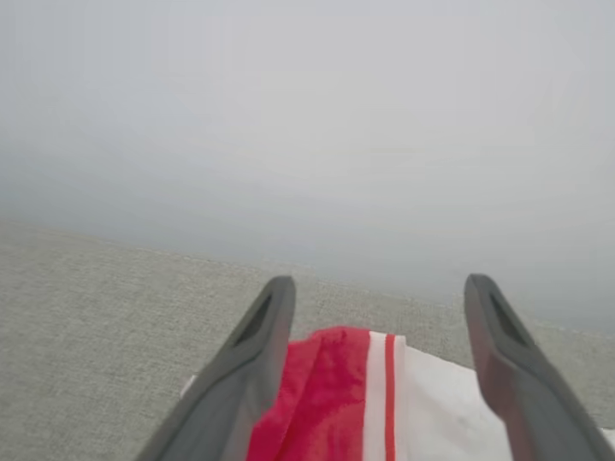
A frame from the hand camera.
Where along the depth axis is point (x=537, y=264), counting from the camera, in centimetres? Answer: Seen from the camera, point (x=537, y=264) lies at a depth of 31.7 cm.
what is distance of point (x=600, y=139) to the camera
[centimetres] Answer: Seen from the camera, point (x=600, y=139) lies at a depth of 24.8 cm.
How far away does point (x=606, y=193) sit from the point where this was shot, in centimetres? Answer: From the viewpoint of this photo, point (x=606, y=193) is 26.5 cm away.
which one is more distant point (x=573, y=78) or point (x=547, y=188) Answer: As for point (x=573, y=78) and point (x=547, y=188), the farther away is point (x=547, y=188).
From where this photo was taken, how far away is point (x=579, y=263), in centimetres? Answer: From the lens, point (x=579, y=263) is about 30.7 cm away.
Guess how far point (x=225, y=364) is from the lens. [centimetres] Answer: From where the picture was taken, point (x=225, y=364) is about 8.4 cm away.
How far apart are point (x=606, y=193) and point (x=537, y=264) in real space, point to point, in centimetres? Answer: Measured point to point, point (x=606, y=193) and point (x=537, y=264) are 7.8 cm apart.
